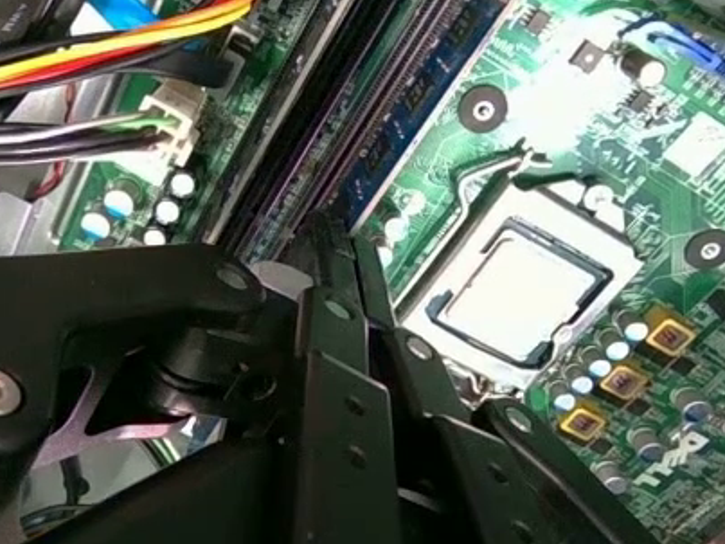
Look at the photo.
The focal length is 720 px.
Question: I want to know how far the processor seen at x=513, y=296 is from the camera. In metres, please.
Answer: Maybe 0.203 metres.

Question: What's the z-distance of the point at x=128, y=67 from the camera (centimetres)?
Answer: The point at x=128, y=67 sits about 13.1 centimetres away.

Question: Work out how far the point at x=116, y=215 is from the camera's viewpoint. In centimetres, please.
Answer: Maybe 18.5 centimetres.

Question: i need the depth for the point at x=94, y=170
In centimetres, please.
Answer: 18.4 centimetres, roughly.

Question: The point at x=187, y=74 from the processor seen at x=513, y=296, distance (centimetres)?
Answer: 10.8 centimetres or so.

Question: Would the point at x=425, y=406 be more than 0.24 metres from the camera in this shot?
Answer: No.

